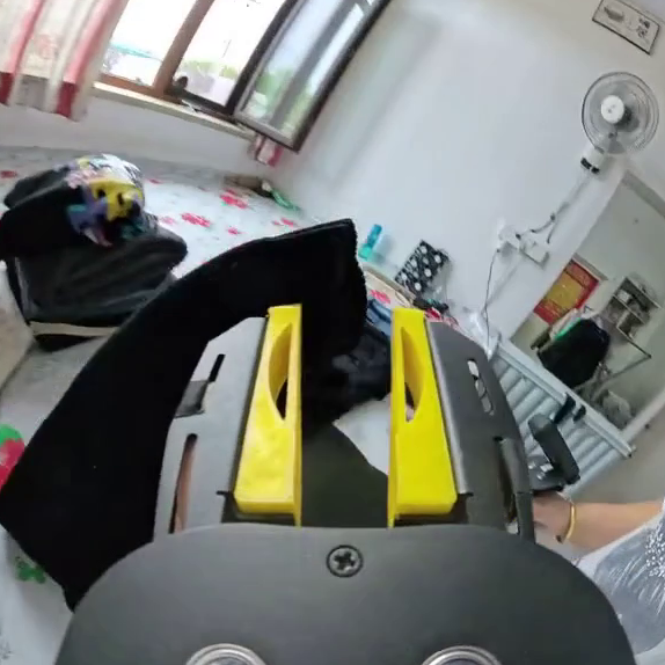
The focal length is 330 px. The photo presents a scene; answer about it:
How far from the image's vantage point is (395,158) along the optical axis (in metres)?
1.943

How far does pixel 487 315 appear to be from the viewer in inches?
78.84

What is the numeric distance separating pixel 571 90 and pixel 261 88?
2153mm

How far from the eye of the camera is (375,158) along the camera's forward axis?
78.80 inches

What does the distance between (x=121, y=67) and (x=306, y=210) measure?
1.648 m

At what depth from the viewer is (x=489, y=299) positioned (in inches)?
77.19

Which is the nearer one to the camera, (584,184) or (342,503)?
(342,503)

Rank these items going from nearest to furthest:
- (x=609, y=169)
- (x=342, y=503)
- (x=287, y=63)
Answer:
(x=342, y=503) < (x=609, y=169) < (x=287, y=63)

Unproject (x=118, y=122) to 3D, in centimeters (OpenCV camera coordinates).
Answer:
(-115.8, -107.6, 128.4)

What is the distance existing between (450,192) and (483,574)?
84.94 inches

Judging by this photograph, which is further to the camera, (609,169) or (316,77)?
(316,77)

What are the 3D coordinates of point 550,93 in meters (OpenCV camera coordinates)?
(1.298, -1.420, 1.331)

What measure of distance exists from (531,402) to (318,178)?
221.2 centimetres

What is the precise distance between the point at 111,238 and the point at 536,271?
6.925 feet

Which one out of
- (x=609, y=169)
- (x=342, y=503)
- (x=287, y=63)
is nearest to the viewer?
(x=342, y=503)

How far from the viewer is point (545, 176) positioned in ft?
5.056

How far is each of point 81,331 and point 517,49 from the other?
2.520m

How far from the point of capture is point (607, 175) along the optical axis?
4.376ft

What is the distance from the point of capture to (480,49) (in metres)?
1.420

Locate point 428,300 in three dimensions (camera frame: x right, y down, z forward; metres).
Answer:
(0.579, -0.192, 1.912)

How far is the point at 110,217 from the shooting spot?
0.542 metres

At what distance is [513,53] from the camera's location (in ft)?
4.387
